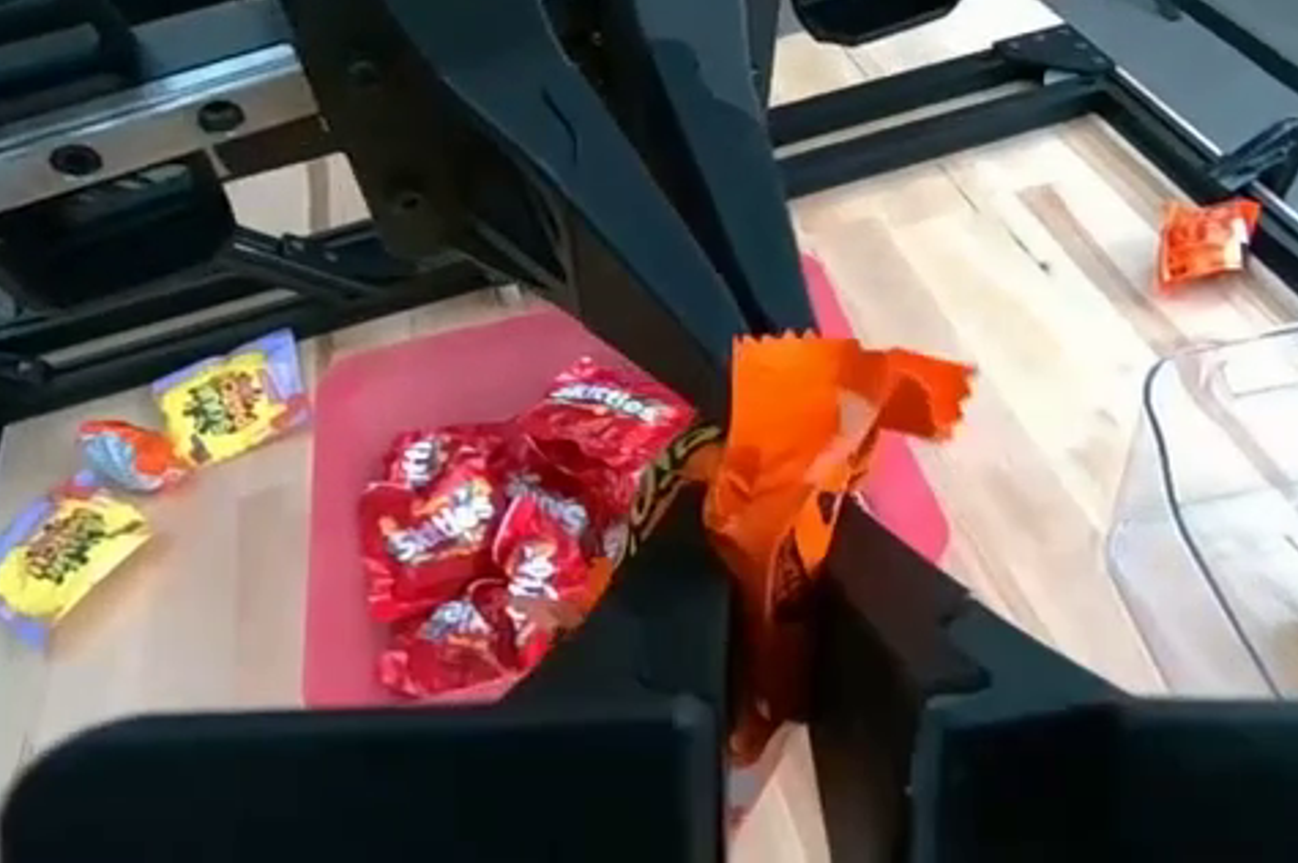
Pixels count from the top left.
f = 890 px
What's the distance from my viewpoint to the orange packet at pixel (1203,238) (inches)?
Its depth is about 19.1 inches.
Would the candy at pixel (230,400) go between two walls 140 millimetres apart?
yes
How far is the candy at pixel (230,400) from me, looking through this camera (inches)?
I'd estimate 19.8 inches.
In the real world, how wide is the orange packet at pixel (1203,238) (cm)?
4.5 centimetres
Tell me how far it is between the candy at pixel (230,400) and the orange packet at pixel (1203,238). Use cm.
It's about 55.2 centimetres.
